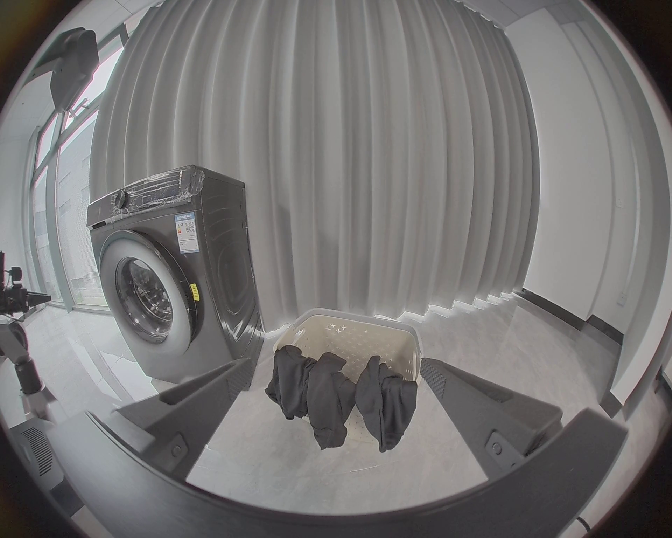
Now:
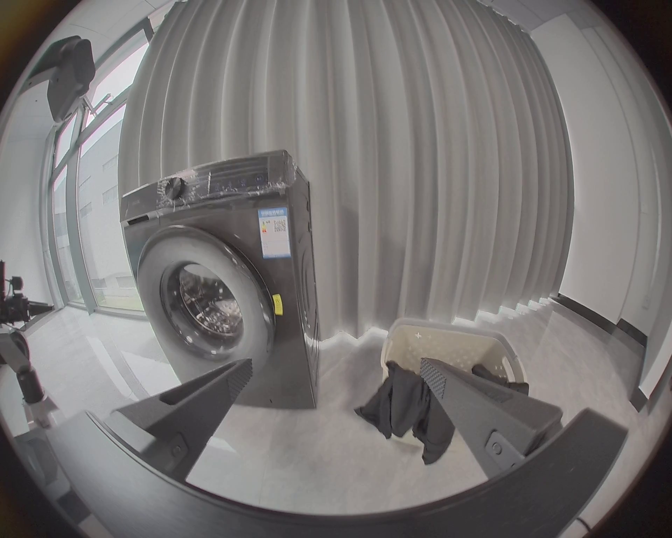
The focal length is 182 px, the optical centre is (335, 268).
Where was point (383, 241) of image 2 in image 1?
[320, 236]
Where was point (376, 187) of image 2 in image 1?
[311, 184]
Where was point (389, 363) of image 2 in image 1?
[284, 347]
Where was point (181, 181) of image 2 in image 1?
[125, 193]
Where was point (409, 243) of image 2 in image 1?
[343, 238]
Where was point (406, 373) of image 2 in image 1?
[288, 356]
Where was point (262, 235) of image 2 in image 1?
[178, 236]
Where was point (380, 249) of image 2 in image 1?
[318, 244]
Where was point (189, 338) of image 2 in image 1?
[136, 320]
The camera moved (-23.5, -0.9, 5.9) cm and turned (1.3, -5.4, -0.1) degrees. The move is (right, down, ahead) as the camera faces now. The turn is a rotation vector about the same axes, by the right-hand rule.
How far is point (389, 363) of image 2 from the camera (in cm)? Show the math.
Same point in image 1: (284, 347)
Lens distortion: too large to triangulate
Estimated depth ~ 40.8 cm
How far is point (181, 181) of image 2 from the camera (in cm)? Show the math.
Same point in image 1: (125, 193)
Lens distortion: too large to triangulate
Estimated depth ~ 33.5 cm
